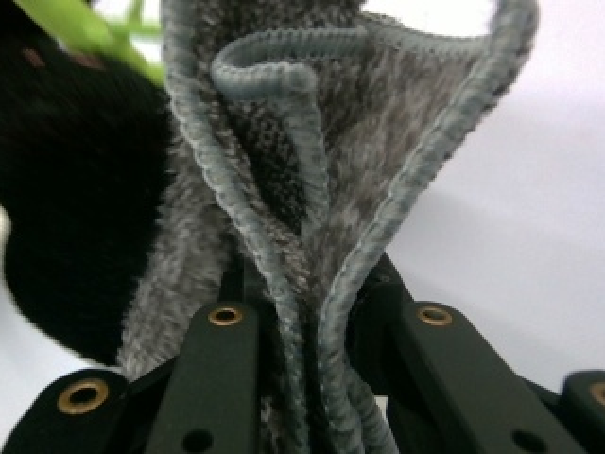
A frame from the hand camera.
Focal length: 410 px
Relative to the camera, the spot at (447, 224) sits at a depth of 19.9cm.
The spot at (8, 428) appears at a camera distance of 23.8cm.
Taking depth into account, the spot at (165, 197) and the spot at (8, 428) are 23.4cm apart.
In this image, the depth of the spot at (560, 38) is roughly 22.3cm.
